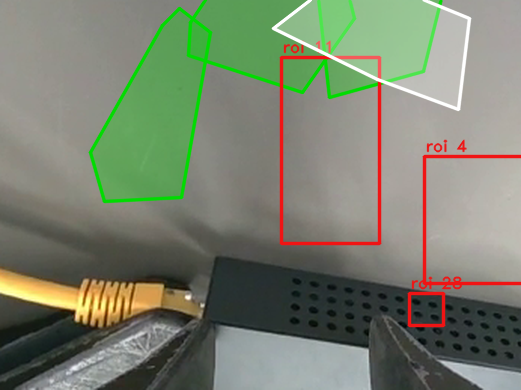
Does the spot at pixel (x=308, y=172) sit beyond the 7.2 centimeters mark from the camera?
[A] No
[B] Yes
B

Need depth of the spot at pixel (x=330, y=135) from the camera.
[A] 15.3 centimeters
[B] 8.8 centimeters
A

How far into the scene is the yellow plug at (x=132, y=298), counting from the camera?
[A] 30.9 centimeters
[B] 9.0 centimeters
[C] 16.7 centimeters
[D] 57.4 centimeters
C

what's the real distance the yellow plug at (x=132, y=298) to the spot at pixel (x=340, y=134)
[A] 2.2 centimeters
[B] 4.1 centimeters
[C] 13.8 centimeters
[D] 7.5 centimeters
D

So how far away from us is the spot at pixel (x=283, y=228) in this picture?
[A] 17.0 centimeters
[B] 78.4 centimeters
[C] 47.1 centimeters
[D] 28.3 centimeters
A

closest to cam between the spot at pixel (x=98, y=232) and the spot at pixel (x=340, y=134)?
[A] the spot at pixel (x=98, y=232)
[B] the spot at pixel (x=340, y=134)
B

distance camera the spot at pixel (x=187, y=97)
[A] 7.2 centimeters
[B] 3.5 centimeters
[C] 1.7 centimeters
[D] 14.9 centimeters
D

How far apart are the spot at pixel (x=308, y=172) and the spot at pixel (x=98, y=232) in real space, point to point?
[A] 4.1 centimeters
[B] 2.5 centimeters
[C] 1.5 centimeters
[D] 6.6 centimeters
D

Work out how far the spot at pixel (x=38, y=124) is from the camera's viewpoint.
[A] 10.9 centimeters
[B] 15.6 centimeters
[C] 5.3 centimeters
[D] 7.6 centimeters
B

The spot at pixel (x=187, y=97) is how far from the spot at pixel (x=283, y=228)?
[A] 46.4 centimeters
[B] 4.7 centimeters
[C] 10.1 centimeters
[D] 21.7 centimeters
B

